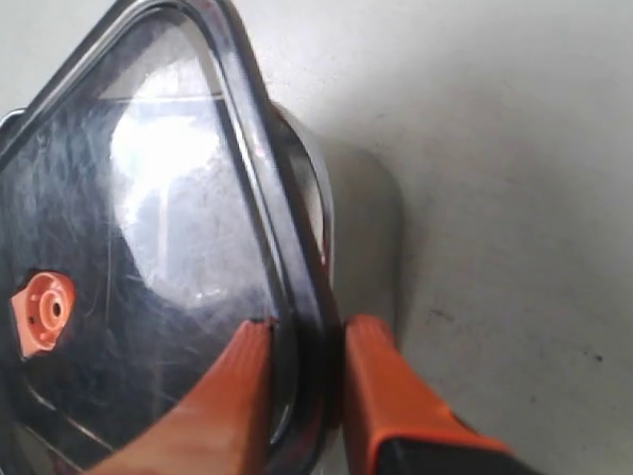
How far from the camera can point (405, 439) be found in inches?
2.80

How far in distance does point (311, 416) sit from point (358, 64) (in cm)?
13.6

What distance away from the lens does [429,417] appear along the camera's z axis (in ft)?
0.245

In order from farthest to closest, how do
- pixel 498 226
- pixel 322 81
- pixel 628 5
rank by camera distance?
pixel 322 81
pixel 498 226
pixel 628 5

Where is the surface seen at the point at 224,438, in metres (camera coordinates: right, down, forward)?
(-0.012, 0.027, 0.071)

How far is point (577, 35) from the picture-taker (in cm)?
14.9

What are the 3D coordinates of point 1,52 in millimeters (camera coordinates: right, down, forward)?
(-235, -138, 387)

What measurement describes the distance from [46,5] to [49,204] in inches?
8.60

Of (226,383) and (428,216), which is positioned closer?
(226,383)

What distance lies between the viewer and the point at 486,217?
16.9 centimetres

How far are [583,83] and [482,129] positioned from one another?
0.100 ft

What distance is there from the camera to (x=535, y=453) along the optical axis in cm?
16.5

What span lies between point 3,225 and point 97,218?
0.071 metres

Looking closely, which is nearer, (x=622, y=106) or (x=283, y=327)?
(x=283, y=327)

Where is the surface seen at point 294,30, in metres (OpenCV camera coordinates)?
(-0.009, -0.085, 0.213)

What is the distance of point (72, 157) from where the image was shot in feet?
0.590

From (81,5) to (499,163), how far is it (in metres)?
0.275

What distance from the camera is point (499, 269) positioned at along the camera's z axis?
0.167m

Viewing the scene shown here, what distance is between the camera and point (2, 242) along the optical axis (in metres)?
0.220

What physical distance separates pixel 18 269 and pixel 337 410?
183mm

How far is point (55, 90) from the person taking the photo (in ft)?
0.595

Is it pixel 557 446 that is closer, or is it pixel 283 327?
pixel 283 327

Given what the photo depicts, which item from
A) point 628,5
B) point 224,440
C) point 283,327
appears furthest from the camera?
point 628,5
